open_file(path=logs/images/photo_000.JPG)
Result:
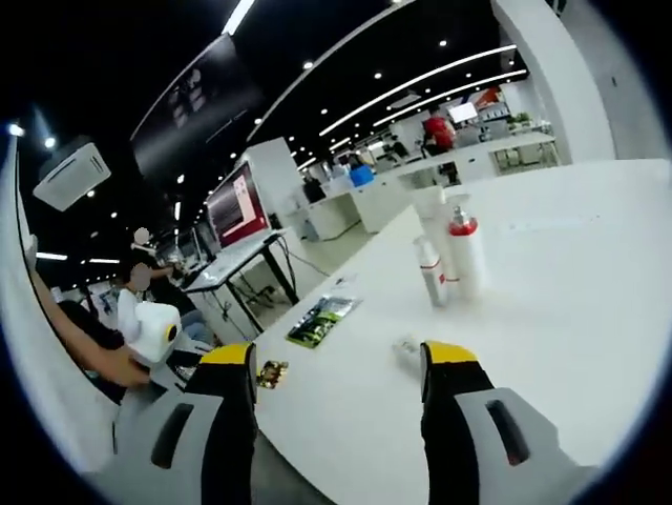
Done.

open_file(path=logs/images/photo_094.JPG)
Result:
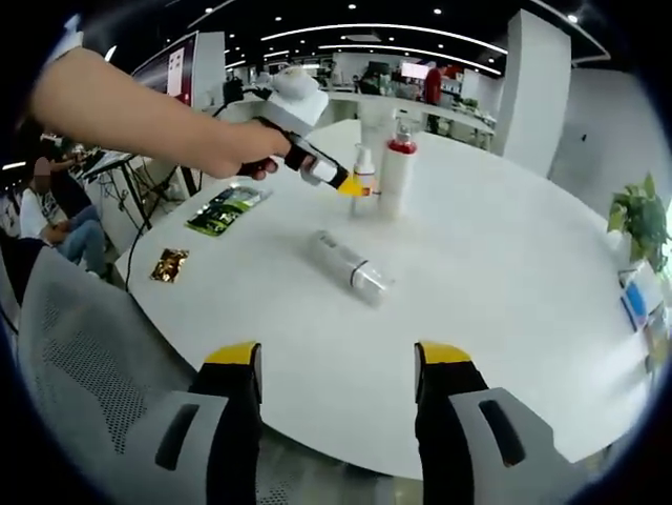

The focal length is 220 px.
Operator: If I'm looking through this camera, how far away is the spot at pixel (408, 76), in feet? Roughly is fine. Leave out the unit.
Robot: 11
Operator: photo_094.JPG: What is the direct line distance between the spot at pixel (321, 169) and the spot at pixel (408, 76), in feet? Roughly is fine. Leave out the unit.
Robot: 16
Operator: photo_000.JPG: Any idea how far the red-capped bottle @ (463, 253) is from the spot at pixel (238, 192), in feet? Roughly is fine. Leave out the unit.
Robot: 2
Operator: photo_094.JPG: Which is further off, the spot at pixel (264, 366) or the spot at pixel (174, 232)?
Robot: spot at pixel (174, 232)
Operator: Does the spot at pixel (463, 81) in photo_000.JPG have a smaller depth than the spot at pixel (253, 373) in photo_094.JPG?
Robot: no
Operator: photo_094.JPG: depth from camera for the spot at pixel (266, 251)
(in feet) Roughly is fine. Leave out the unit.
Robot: 1
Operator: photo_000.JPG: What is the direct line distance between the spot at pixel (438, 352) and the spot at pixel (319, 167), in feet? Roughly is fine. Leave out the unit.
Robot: 18
